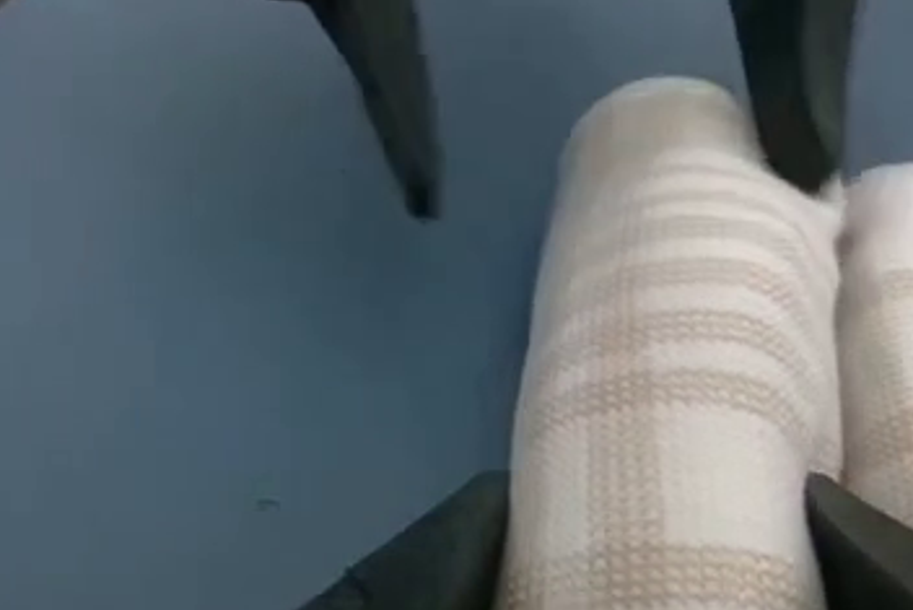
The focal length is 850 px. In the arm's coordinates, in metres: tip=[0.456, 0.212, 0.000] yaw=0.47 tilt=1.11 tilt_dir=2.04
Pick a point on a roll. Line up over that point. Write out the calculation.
Roll: at (665, 450)
Going straight down, the gripper lands at: (653, 502)
Offset right in the picture ≈ 0.000 m
Offset up in the picture ≈ -0.007 m, ignoring height (the point only appears above the landing spot because of the viewpoint)
Picture right, in the arm's axes = (cos(yaw), sin(yaw)) = (cos(0.47), sin(0.47)) = (0.892, 0.453)
Picture up, in the arm's axes = (-sin(yaw), cos(yaw)) = (-0.453, 0.892)
Move = offset right · picture right + offset up · picture up = 0.000 · (0.892, 0.453) + (-0.007) · (-0.453, 0.892) = (0.003, -0.006) m
Target = tip + move = (0.456, 0.212) + (0.003, -0.006) = (0.459, 0.206) m
Distance to move = √(0.003² + (-0.006)²) = 0.007 m
Already lined up (within 0.02 m)? 0.007 < 0.02, so yes
